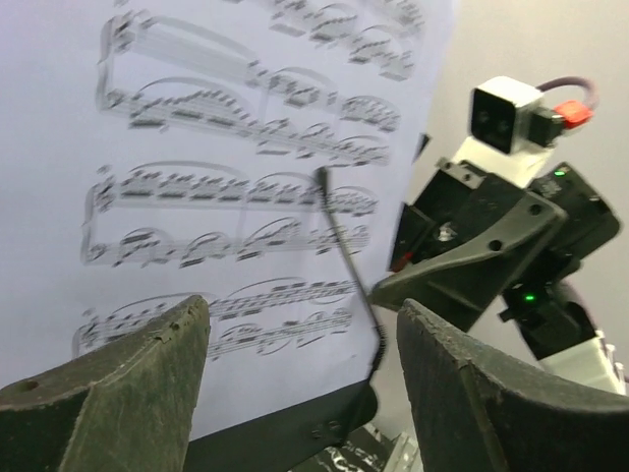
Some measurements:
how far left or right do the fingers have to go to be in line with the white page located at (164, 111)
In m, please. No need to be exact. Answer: That's 0.04 m left.
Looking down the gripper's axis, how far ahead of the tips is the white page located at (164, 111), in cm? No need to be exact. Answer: Something like 3 cm.
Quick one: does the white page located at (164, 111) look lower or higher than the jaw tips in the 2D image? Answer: The white page located at (164, 111) is higher in the 2D image.
